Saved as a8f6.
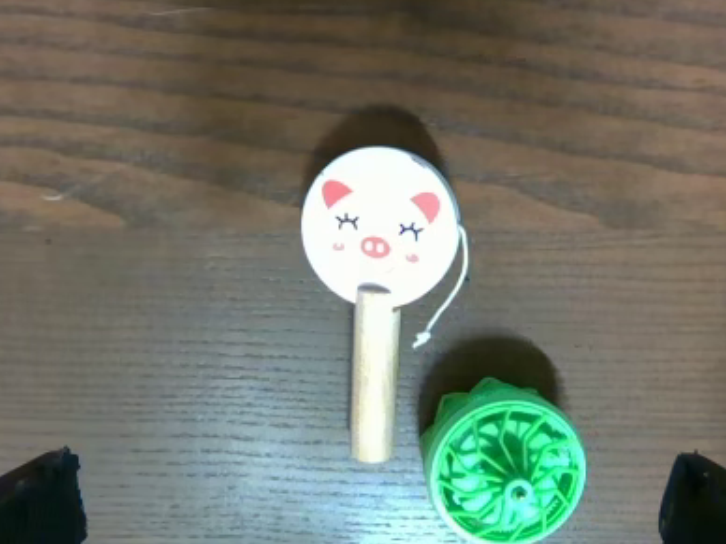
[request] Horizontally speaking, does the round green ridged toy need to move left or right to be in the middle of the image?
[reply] left
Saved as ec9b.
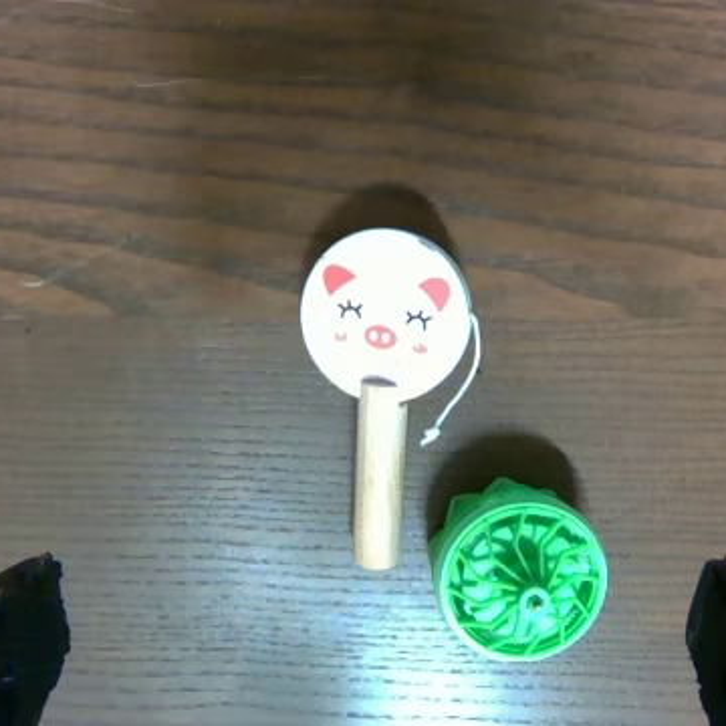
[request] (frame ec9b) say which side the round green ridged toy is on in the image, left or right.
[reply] right
